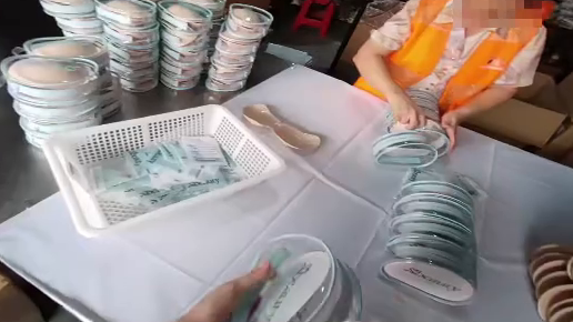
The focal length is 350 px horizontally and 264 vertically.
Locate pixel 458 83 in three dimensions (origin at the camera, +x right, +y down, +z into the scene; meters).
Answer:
(0.538, -0.329, 1.102)

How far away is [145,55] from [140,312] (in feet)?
2.672

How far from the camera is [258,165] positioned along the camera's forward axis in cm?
80.9

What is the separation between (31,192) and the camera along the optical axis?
735 millimetres

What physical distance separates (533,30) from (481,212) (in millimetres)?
673

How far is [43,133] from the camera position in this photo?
0.745 meters

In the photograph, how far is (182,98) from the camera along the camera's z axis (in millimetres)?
1134

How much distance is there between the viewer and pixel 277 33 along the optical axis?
13.333ft

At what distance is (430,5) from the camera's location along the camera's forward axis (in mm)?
947

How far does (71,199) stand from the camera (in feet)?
2.004

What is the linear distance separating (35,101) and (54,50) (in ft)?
0.599

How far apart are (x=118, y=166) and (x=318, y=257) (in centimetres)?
54.0

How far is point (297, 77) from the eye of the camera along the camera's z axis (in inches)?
49.67

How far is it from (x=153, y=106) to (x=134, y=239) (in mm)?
679

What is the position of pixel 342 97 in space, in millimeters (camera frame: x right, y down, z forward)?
(197, -307, 1237)

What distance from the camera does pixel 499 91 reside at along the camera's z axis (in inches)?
42.29

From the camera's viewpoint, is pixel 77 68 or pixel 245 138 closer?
pixel 77 68

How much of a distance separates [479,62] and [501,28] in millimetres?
132

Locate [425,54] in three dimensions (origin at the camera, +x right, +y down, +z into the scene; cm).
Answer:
(42.5, -43.4, 104.8)
